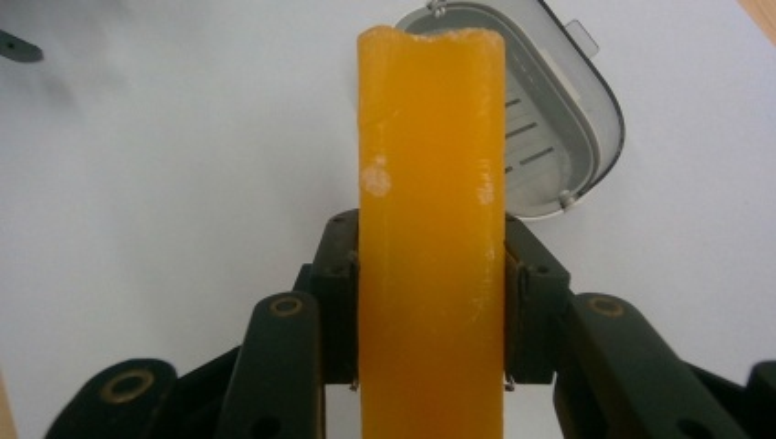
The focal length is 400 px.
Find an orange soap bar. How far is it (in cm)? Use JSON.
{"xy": [429, 77], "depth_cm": 7.9}
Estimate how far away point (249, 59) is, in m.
0.255
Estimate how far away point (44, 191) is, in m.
0.235
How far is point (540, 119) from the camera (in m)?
0.213
